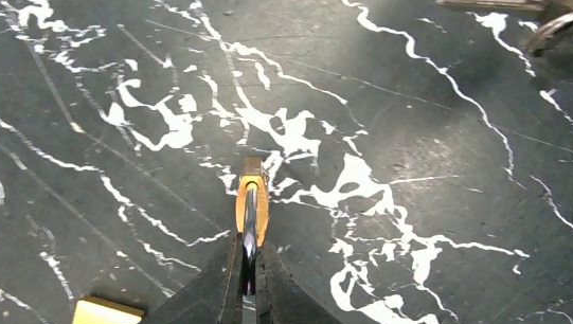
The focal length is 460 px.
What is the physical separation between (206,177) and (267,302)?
0.13 m

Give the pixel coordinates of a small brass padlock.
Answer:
(251,209)

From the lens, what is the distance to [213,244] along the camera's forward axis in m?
0.21

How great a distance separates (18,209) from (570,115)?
0.26m

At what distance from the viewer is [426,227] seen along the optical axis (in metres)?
0.21

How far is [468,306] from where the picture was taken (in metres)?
0.22

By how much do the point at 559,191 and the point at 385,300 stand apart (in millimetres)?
92

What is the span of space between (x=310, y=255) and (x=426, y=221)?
55 millimetres

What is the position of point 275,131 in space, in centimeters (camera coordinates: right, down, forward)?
(-0.5, -1.3, 20.8)

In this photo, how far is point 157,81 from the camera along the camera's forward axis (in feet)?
0.67

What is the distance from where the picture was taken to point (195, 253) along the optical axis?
214 mm

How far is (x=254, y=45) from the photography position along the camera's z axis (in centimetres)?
20.4

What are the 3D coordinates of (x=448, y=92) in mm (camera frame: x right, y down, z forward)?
(70, -30, 207)

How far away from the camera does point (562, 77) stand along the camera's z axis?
0.11 metres

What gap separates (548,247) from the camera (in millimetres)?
215
